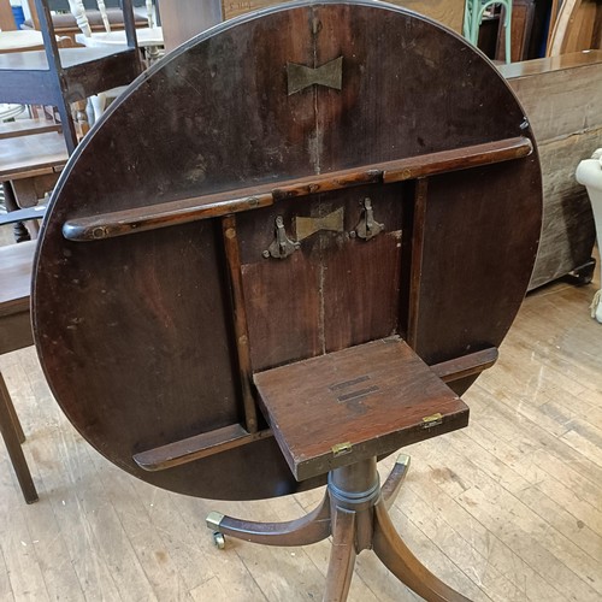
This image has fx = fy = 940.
Q1. I'm about to grab the tripod leg @ (x=277, y=530). How wide is it? Reply in plain English.
A1. It measures about 0.05 m.

Q2. What is the direct line distance between the wooden batten @ (x=290, y=190) and the tripod leg @ (x=277, y=530)? Reply in plain English.
A2. Looks like 1.00 m.

Q3. Which is nearest the camera out of the brass catch @ (x=281, y=243) and the tripod leg @ (x=277, y=530)? Reply in plain English.
A3. Should be the brass catch.

Q4. how long the square wooden block is? Reply in plain English.
A4. I'd put the square wooden block at 0.33 m.

Q5. In the real world which is larger: the wooden batten @ (x=290, y=190) or the brass catch @ (x=281, y=243)? Reply in plain English.
A5. bigger is the wooden batten

